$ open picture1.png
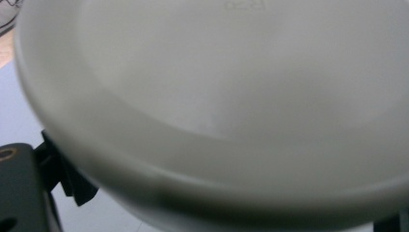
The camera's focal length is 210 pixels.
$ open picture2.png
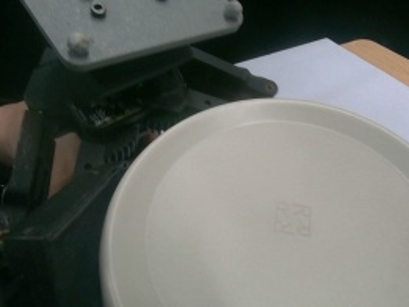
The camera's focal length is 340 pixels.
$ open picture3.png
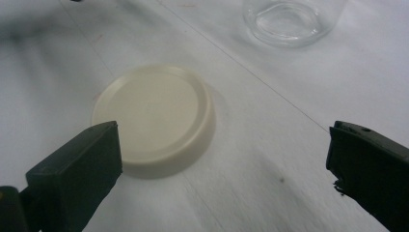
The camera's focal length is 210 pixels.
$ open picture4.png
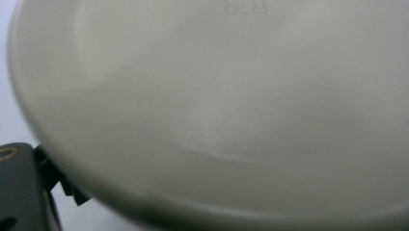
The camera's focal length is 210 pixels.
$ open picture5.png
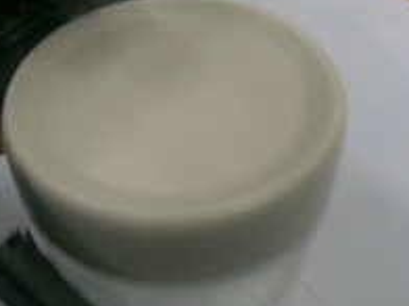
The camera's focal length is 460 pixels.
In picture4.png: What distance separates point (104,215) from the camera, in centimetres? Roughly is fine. 10 cm
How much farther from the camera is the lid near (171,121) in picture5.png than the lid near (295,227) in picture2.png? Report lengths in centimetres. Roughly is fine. 3 cm
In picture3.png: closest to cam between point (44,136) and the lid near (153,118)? the lid near (153,118)
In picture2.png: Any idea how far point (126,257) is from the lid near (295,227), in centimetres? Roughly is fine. 3 cm
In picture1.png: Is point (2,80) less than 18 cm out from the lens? no
